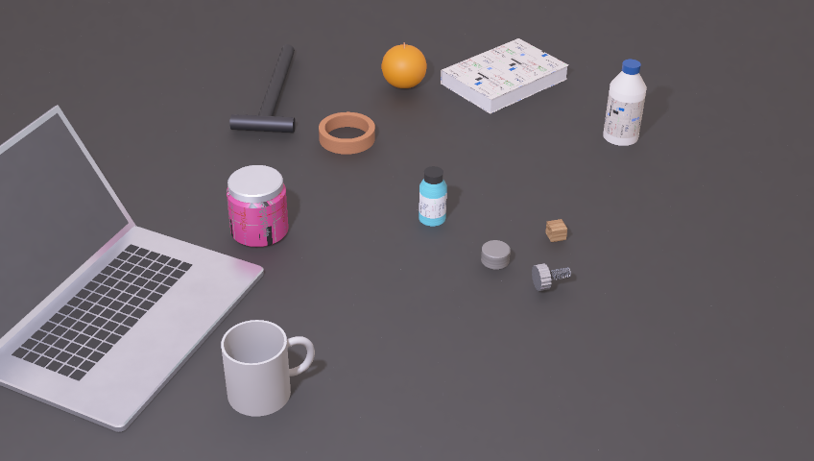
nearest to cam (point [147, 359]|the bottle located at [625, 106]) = Point [147, 359].
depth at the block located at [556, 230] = 1.69 meters.
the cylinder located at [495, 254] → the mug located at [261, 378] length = 0.43 meters.
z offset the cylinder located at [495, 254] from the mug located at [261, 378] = 0.26 meters.
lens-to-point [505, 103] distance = 2.01 meters.
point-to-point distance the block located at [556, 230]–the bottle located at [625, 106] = 0.31 meters.
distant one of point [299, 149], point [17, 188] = Point [299, 149].
